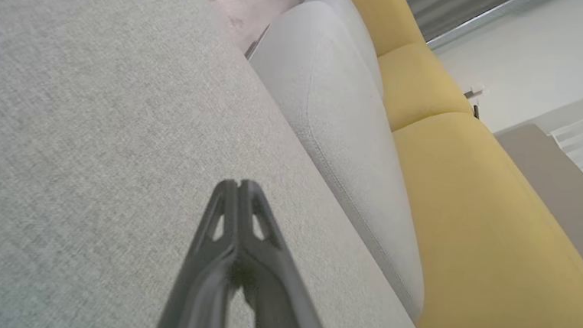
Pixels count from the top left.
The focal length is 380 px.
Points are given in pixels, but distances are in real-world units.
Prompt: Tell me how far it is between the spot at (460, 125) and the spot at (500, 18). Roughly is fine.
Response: 2.1 m

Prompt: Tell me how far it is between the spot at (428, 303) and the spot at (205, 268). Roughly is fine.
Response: 1.0 m

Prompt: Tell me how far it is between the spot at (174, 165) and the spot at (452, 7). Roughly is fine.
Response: 3.8 m

